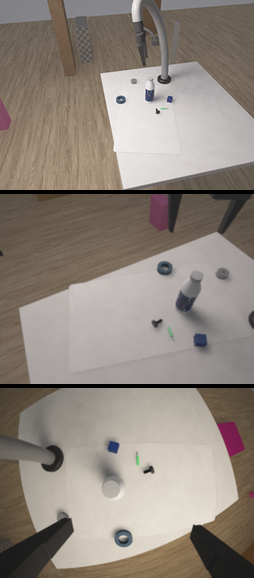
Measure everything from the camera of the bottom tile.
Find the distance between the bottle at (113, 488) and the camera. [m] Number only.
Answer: 0.198
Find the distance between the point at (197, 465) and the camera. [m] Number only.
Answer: 0.364
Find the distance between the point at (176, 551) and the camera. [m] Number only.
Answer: 1.190
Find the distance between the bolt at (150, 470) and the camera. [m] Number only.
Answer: 0.345
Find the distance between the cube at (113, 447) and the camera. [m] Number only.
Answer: 0.331
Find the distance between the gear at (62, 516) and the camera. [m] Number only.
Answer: 0.336
